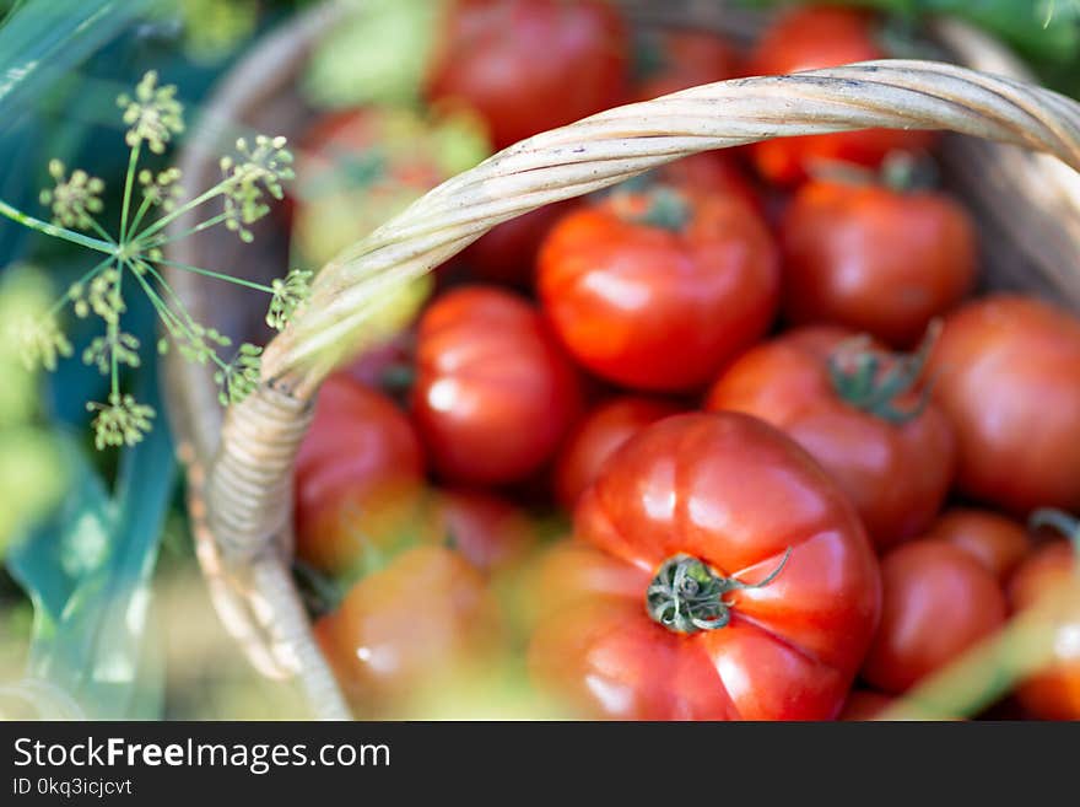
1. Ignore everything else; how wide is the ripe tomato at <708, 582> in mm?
About 86 mm
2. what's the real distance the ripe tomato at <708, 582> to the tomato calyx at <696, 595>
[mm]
About 5 mm
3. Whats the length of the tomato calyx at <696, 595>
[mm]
About 34 mm
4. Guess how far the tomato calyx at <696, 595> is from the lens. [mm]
About 376 mm
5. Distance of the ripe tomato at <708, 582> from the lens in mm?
About 377 mm
